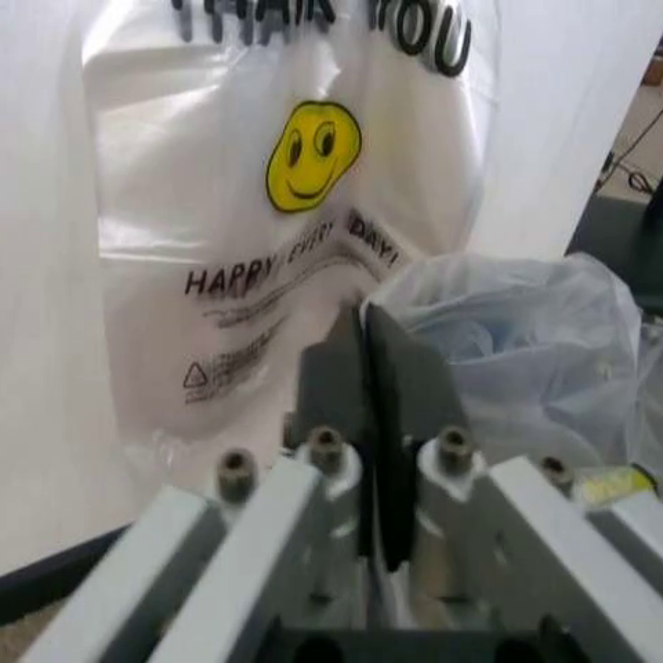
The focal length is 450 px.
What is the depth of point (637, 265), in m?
1.129
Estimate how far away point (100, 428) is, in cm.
38.2
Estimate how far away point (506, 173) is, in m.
0.514
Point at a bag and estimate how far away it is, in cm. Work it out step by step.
Location: (289, 145)
Opposite edges: (100, 232), (468, 232)
Span in the image = 468 − 100 = 368 px
Actual span ≈ 25.7 cm
Depth = focal length × actual span ÷ span in the image = 450 × 25.7 ÷ 368 = 31.4 cm
